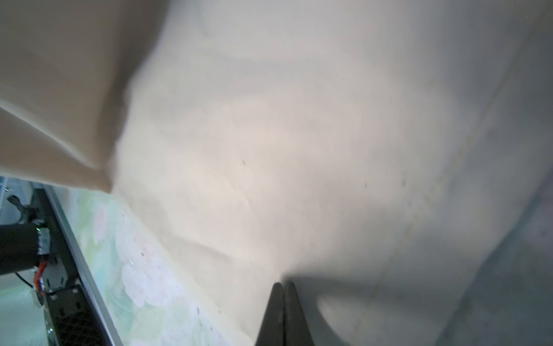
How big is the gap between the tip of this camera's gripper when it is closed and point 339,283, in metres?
0.03

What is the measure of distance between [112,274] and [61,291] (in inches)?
3.37

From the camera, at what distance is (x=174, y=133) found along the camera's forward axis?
11.9cm

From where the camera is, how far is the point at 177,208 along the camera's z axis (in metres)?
0.14

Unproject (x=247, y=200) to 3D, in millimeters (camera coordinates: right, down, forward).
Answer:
(-17, 11, 101)

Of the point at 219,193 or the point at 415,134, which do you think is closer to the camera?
the point at 415,134

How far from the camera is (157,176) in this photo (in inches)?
5.58

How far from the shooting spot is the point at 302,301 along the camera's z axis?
10.7cm

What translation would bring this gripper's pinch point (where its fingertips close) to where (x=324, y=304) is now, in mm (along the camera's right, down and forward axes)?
(24, 11, 8)

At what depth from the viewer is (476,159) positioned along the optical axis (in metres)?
0.07

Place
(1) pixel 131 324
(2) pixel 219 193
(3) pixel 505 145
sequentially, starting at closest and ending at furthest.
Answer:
(3) pixel 505 145
(2) pixel 219 193
(1) pixel 131 324

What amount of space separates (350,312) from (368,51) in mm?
111

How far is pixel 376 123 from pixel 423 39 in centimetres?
3.3

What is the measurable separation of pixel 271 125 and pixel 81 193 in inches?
12.83

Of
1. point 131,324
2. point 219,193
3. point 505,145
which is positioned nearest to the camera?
point 505,145

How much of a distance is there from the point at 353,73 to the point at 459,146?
0.05 m

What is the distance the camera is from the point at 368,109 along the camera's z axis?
77 millimetres

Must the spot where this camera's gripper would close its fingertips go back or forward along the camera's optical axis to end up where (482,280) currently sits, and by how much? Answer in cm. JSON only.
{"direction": "back", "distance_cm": 1.8}

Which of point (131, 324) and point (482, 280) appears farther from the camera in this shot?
point (131, 324)

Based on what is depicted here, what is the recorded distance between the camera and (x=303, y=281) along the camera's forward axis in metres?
0.10

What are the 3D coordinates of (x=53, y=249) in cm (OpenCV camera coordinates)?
(-30.9, 9.1, 26.6)

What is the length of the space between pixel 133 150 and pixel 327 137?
0.15 meters

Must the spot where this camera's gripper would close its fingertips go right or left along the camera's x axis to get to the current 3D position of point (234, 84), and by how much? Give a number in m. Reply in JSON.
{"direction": "left", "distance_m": 0.022}

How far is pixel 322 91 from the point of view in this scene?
82mm

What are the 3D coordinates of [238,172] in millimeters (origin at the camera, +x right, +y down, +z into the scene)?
(-21, -2, 101)

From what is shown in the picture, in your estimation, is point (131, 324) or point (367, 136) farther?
point (131, 324)

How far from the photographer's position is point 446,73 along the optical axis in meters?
0.07
